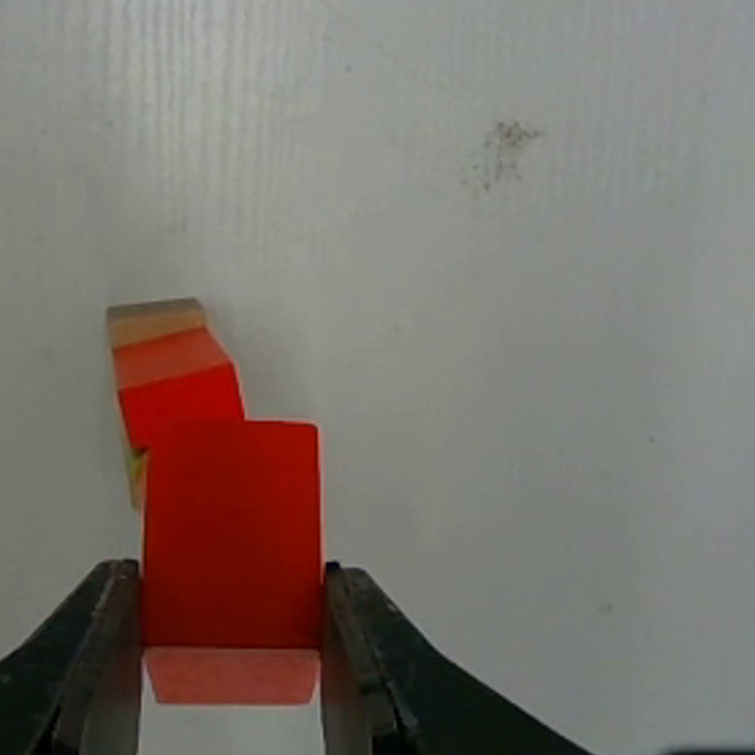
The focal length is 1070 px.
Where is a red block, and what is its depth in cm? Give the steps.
Pixel: (234, 503)
Edge pixels: (232, 422), (232, 645)
Size in pixels = 645 - 422 = 223 px
True size: about 3.2 cm
Depth = focal length * true size / size in pixels = 1070 * 3.2 / 223 = 15.4 cm
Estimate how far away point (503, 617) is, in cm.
32.2
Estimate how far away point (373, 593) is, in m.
0.128
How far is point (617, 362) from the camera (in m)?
0.305
